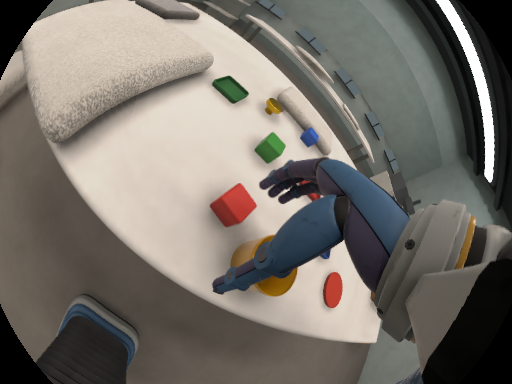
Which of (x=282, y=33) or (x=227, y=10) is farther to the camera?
(x=282, y=33)

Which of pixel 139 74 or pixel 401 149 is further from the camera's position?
pixel 401 149

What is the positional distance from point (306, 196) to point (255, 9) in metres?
5.978

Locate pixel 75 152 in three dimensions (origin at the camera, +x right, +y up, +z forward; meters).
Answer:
(-0.277, 0.061, 0.145)

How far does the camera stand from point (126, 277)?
0.677 meters

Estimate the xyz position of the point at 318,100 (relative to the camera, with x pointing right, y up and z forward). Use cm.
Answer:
(192.1, 281.2, 440.5)

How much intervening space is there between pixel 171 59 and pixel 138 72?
0.086 meters

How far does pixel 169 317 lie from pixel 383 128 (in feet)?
20.505

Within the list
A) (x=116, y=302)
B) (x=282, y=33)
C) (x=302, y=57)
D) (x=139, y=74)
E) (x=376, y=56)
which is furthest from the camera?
(x=282, y=33)

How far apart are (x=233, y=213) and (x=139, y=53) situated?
13.97 inches

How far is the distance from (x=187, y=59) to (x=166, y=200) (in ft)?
1.010

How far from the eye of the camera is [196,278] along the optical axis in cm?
21.8

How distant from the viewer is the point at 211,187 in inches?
11.40

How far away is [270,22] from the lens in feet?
10.272

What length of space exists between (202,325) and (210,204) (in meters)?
1.069

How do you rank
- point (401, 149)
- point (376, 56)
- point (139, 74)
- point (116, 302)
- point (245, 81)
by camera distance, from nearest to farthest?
point (139, 74) → point (245, 81) → point (116, 302) → point (376, 56) → point (401, 149)

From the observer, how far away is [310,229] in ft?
0.270

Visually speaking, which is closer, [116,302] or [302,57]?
[116,302]

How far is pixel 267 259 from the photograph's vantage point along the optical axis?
0.323 feet

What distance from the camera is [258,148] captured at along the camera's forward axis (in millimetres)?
380

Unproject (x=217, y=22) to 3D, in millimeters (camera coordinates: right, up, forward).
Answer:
(-227, 998, 611)

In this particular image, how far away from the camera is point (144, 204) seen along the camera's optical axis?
0.679ft

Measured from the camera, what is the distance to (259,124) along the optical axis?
0.447 m
